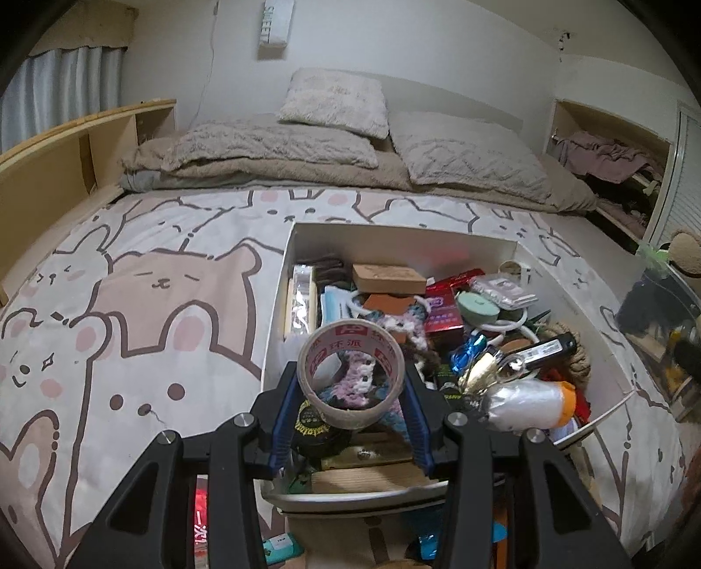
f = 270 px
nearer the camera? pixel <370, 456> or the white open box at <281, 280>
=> pixel <370, 456>
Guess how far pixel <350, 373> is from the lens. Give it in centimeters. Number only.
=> 17.1
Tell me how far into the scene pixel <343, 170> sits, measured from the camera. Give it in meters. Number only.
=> 0.718
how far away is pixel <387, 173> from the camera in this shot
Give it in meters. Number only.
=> 0.748
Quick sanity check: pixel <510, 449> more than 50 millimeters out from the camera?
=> yes
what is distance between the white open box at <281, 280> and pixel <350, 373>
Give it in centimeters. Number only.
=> 9.0
